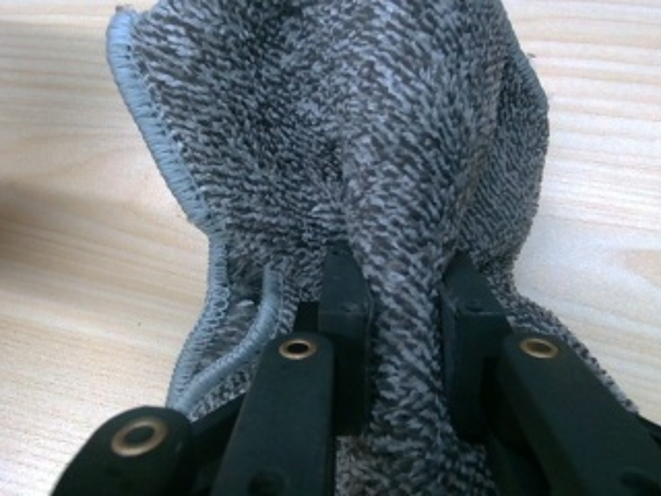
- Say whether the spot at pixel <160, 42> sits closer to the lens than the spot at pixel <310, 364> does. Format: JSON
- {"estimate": false}
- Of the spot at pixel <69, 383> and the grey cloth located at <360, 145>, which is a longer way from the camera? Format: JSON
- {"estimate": "spot at pixel <69, 383>"}
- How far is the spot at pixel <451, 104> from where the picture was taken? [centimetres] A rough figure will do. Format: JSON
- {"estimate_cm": 8}
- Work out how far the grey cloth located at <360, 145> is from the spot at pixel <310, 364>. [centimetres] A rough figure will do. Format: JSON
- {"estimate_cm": 4}
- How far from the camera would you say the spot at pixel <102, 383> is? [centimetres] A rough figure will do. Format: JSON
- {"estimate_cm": 16}
